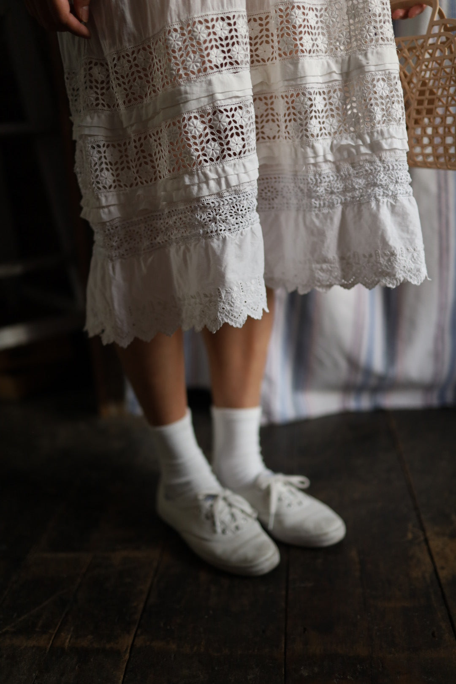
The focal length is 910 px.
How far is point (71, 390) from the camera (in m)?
1.901
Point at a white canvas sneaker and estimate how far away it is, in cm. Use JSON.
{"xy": [221, 530], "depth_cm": 128.1}
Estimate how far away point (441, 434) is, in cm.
155.7
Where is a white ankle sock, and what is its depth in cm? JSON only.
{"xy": [183, 460], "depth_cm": 132.9}
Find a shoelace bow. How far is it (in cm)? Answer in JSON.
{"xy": [225, 504], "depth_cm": 131.1}
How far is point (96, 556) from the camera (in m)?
1.305
